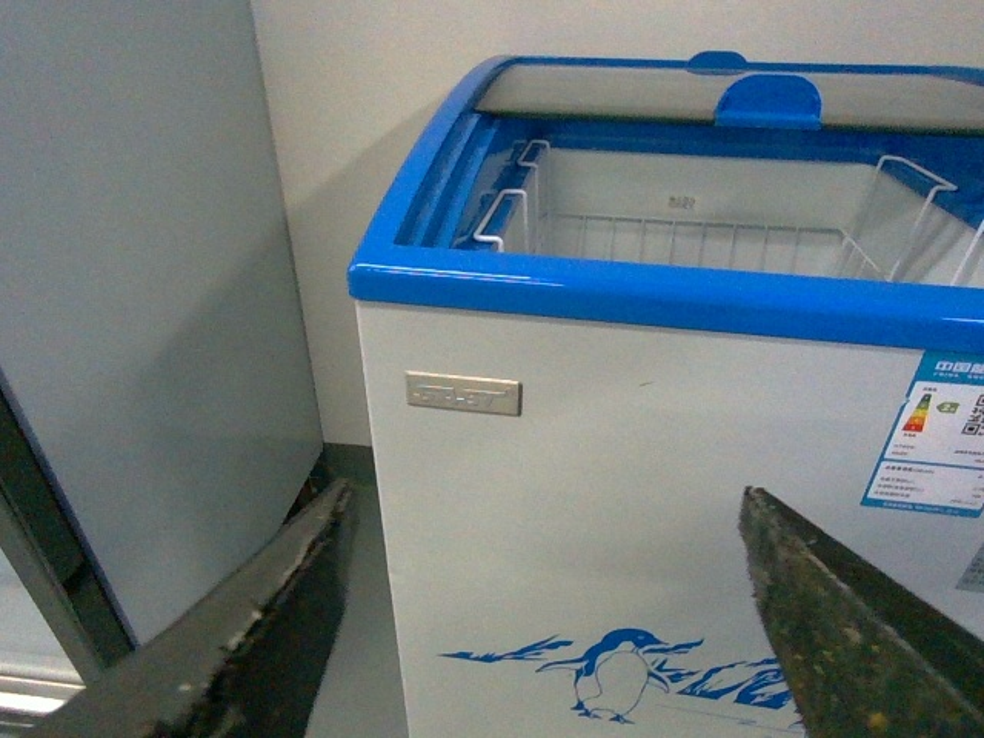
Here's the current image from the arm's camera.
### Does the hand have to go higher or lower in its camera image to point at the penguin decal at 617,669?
Down in the wrist-cam view.

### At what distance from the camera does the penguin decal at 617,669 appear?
It's about 46.5 centimetres away.

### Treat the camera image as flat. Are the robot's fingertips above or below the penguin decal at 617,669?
In the camera image, the robot's fingertips are above the penguin decal at 617,669.

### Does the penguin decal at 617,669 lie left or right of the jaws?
It's right for the penguin decal at 617,669.

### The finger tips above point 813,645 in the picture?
Yes.

